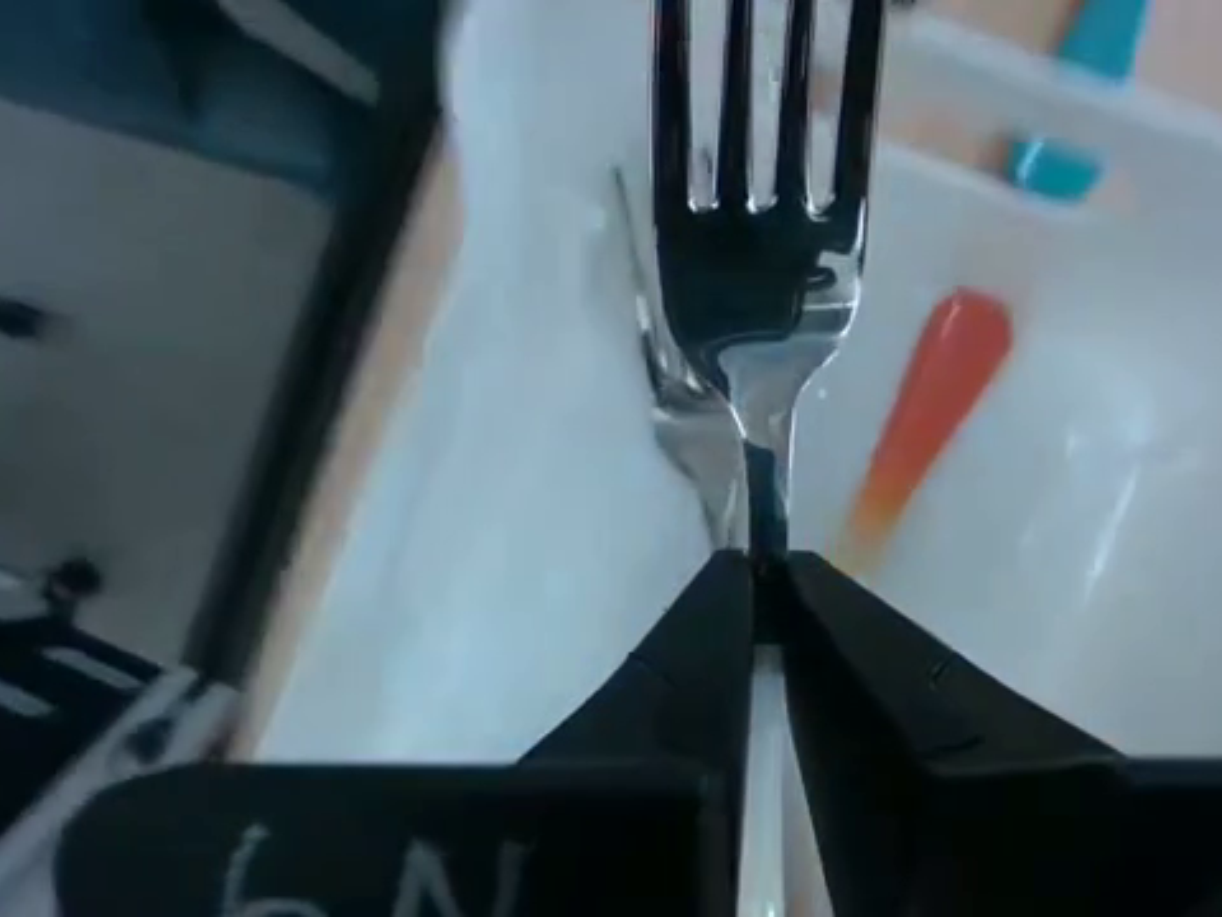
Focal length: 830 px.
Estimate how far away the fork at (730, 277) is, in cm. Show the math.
True size ≈ 2.2 cm
Edge pixels: (660, 275), (859, 282)
Apparent size = √((859 − 660)² + (282 − 275)²) = 199 px
Depth = focal length × true size ÷ apparent size = 830 × 2.2 ÷ 199 = 9.2 cm
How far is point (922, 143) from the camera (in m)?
0.184
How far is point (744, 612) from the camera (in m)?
0.086
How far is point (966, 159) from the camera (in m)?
0.183
